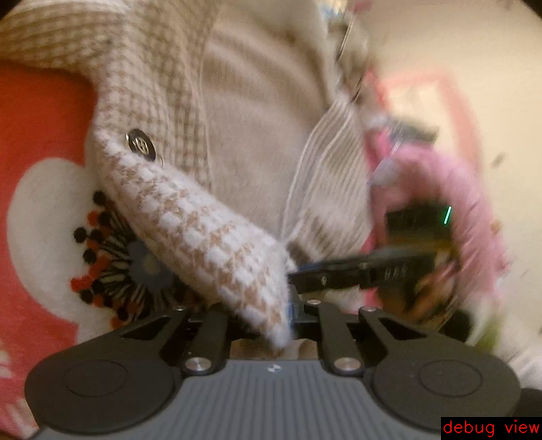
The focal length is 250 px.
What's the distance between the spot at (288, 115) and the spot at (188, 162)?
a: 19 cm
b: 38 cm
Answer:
a
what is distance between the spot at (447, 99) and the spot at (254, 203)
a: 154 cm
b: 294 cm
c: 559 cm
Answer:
a
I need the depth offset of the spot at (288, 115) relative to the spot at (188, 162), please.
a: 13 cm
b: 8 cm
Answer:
a
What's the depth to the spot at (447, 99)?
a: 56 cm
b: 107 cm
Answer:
b
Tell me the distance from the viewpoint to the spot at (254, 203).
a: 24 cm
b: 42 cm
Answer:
a
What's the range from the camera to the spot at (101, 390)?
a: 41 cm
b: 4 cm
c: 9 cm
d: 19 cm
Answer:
b
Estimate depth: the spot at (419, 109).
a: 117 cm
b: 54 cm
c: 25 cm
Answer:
a
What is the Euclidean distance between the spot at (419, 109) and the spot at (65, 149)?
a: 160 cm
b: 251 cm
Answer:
a
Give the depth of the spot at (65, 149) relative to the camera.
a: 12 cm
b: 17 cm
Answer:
a
